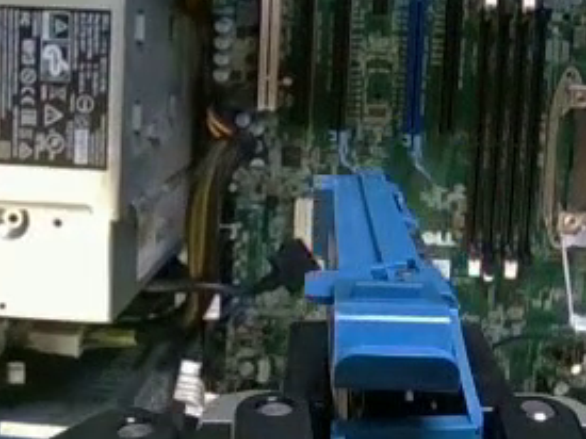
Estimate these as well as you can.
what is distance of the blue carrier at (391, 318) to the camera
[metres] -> 0.125 m
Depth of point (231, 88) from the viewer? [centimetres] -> 47.4 cm
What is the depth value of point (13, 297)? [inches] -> 14.1 in
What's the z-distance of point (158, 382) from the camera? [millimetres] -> 447 mm
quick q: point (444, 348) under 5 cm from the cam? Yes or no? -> no
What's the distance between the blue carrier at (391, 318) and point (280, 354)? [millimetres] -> 393 mm
